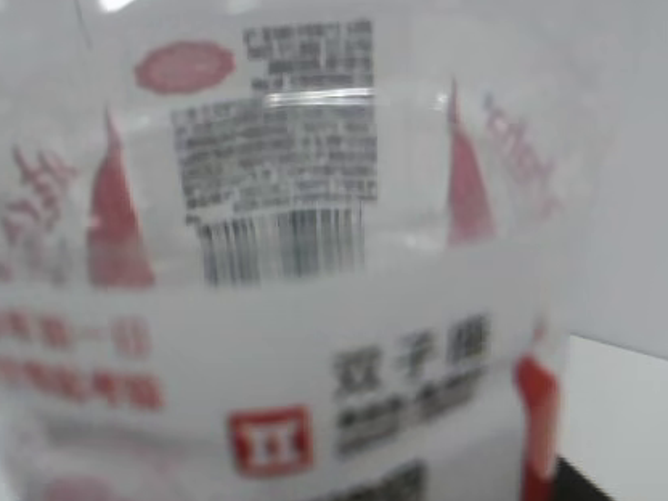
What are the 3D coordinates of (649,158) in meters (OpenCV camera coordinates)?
(0.124, -0.036, 0.317)

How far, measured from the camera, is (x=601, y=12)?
0.983ft

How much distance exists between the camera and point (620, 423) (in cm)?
32.8

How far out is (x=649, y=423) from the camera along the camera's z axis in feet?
1.069

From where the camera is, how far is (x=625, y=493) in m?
0.296

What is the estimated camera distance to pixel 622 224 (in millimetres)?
337

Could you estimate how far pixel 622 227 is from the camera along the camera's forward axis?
1.110 ft

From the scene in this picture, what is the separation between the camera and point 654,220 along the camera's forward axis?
329 millimetres

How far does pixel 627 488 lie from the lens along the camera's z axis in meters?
0.299

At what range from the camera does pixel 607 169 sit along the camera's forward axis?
0.329 m
